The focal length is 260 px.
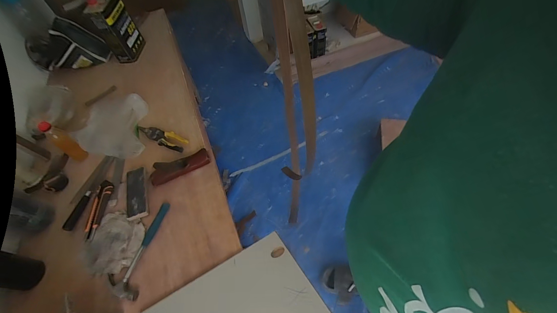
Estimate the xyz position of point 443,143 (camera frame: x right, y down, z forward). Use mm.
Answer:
(133, -10, 210)

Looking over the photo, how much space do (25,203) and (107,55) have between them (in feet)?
2.67

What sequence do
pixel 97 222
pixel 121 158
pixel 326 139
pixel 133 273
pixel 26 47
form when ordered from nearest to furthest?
pixel 133 273, pixel 97 222, pixel 121 158, pixel 26 47, pixel 326 139

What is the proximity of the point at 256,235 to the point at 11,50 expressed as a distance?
4.449 feet

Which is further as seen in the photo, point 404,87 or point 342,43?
point 342,43

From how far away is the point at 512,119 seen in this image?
0.533 feet

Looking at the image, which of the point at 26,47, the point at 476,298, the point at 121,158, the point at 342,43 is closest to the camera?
the point at 476,298

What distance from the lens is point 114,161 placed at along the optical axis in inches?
34.47

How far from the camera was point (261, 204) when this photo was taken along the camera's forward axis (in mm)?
1469

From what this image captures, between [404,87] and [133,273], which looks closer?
[133,273]

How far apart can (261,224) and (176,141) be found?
677 mm

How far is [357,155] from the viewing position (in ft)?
5.08

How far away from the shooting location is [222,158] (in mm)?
1638

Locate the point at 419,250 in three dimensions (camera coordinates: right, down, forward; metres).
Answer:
(0.126, 0.084, 0.234)

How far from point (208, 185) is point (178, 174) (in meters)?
0.11

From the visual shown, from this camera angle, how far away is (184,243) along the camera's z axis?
0.73 metres

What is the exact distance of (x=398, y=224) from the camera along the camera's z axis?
0.838ft

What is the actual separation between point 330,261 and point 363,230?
1068 millimetres

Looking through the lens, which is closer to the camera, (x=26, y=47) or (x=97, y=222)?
(x=97, y=222)

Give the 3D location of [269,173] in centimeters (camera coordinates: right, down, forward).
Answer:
(-5.4, 10.4, 155.3)

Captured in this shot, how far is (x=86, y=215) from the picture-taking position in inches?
31.95

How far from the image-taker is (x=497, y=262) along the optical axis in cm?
16.9

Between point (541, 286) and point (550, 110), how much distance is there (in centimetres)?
9.8
